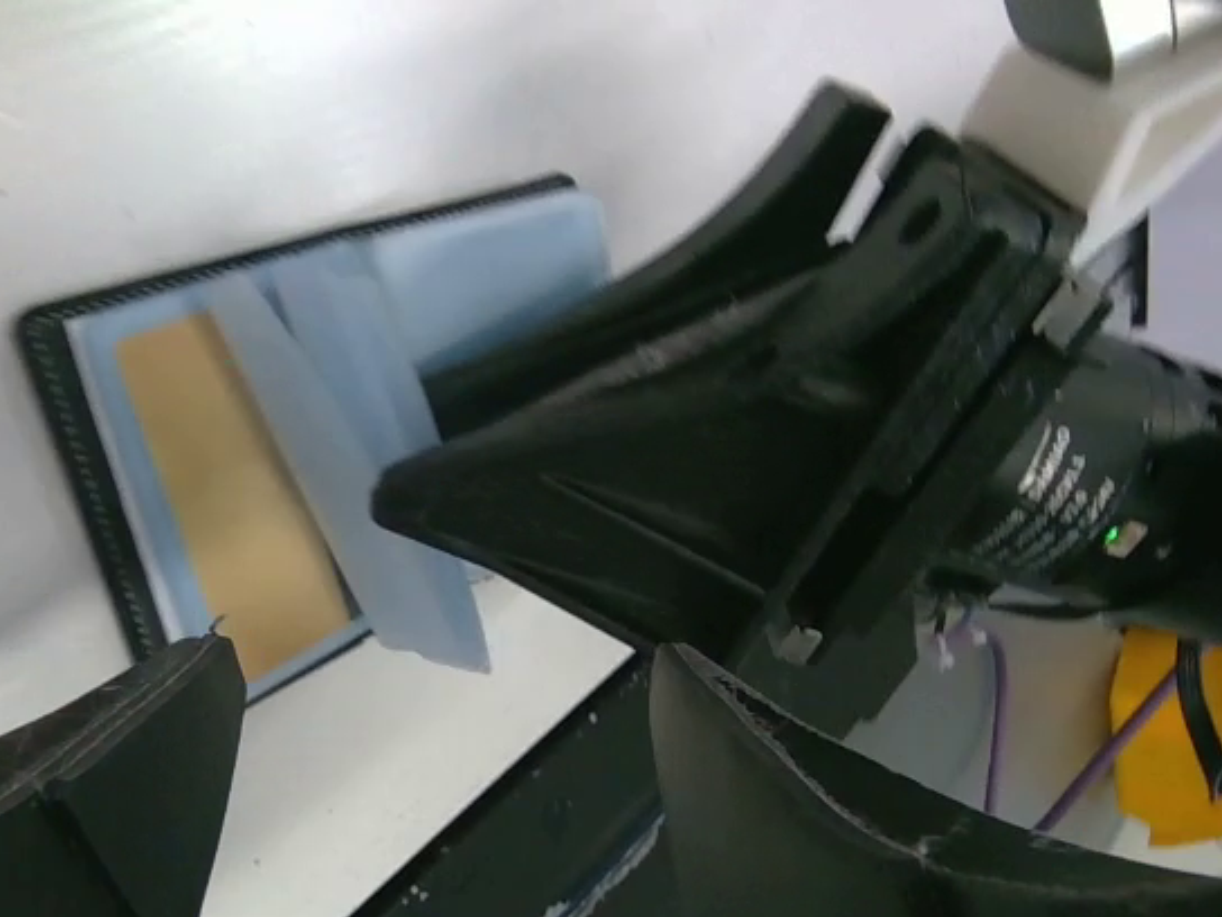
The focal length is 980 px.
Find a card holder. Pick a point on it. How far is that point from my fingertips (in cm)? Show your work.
Where the fingertips would meet: at (440, 659), depth ~ 14.9 cm
Card holder: at (230, 371), depth ~ 22.0 cm
Forward = object depth - fingertip depth = 22.0 - 14.9 = 7.1 cm
Right of the fingertips ~ -5.0 cm
Down from the fingertips ~ -5.7 cm
Straight-line distance = sqrt(forward**2 + right**2 + down**2) = sqrt(7.1**2 + (-5.0)**2 + (-5.7)**2) = 10.4 cm
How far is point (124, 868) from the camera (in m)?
0.102
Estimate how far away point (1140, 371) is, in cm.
18.2
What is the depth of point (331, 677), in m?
0.260
